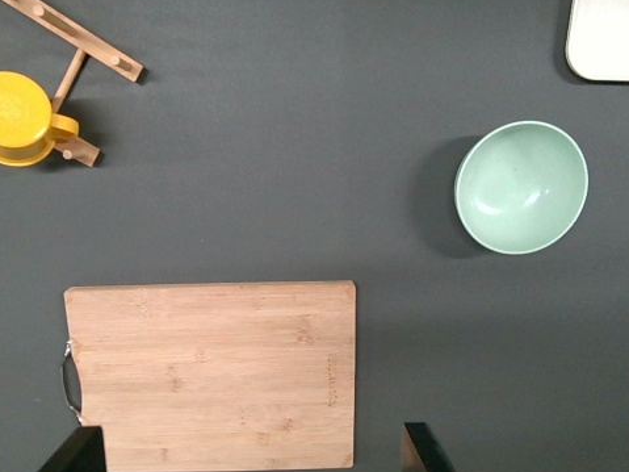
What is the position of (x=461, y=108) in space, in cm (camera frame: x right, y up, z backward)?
(15.7, 13.6, -56.2)

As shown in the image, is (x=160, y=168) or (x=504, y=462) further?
(x=504, y=462)

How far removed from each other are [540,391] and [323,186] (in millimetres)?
369

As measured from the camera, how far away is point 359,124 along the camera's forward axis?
558 millimetres

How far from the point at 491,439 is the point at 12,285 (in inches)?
24.04

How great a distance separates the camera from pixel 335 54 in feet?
1.782

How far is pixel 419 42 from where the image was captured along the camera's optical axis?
0.547m

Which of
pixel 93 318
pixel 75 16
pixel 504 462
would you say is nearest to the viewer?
pixel 75 16

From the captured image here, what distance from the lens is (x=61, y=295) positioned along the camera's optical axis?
570mm

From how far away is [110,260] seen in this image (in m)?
0.567

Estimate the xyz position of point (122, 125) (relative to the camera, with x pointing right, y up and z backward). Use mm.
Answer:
(-206, 118, -541)

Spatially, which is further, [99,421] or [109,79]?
[99,421]

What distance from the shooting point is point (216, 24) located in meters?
0.530

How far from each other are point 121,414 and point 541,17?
0.644 m

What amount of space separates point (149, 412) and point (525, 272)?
0.475 m

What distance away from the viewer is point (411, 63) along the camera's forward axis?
55.0cm

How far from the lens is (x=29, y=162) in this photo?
488mm

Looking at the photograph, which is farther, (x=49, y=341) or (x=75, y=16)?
(x=49, y=341)

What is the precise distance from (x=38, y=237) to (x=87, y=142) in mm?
122

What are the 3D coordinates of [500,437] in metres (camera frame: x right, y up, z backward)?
(0.235, -0.254, -0.638)

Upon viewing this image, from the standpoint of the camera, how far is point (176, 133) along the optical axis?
547 millimetres

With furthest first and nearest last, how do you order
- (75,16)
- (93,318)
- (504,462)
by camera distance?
(504,462) > (93,318) > (75,16)

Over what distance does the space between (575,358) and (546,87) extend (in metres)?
0.320
